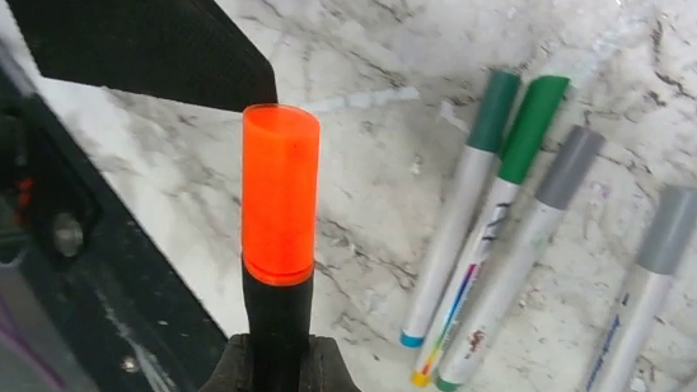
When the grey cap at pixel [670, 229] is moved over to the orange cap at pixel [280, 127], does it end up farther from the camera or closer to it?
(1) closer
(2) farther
(1) closer
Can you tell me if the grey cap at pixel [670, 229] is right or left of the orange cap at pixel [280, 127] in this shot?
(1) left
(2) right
(2) right
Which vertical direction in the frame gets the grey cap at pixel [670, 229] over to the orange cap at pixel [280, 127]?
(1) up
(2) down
(1) up
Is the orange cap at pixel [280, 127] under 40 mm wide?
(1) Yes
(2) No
(1) Yes
